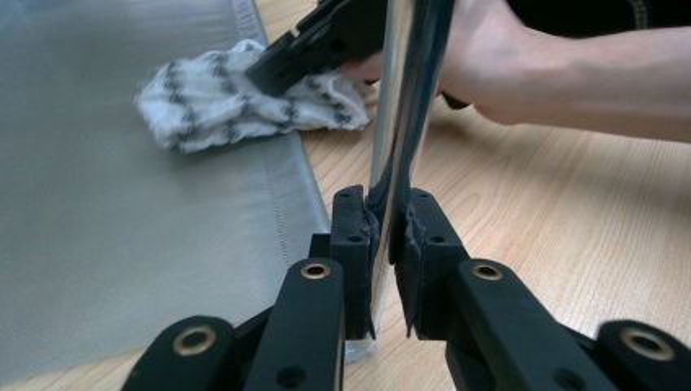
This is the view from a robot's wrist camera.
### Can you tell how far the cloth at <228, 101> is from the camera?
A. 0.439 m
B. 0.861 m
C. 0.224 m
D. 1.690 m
C

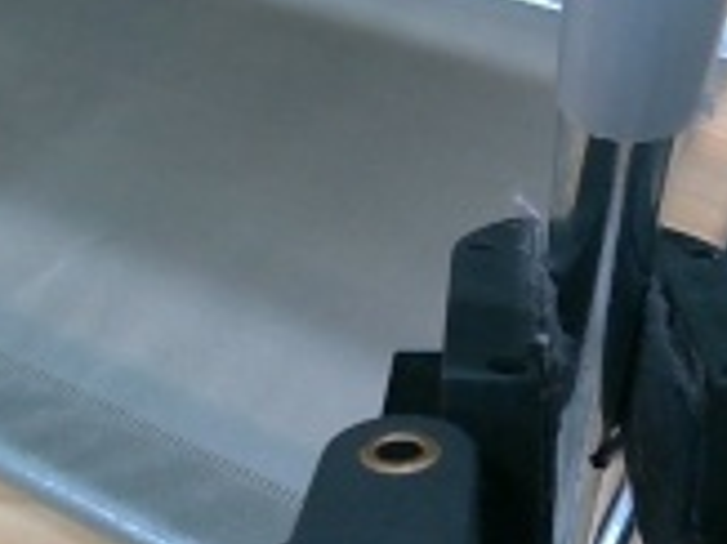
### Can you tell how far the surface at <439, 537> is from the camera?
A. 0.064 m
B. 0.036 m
A

